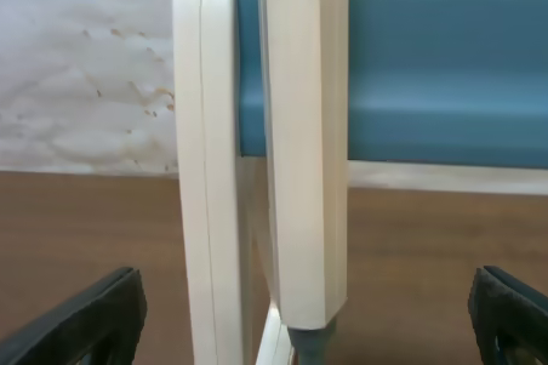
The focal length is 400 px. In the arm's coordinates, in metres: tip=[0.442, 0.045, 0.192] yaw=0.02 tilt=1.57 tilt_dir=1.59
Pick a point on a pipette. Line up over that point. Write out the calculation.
Pipette: at (302, 136)
Where the gripper would land: (310, 340)
Gap right in the image ≈ -0.002 m
Gap up in the image ≈ 0.024 m
Image right, in the arm's axes = (cos(yaw), sin(yaw)) = (cos(0.02), sin(0.02)) = (1.000, 0.020)
Image up, in the arm's axes = (-sin(yaw), cos(yaw)) = (-0.020, 1.000)
Move = gap right × image right + gap up × image up = -0.002 × (1.000, 0.020) + 0.024 × (-0.020, 1.000) = (-0.002, 0.024) m
Target = tip + move = (0.442, 0.045) + (-0.002, 0.024) = (0.440, 0.069) m
Distance to move = √((-0.002)² + 0.024²) = 0.024 m
Lined up before moving (within 0.02 m)? 0.024 ≥ 0.02, so no
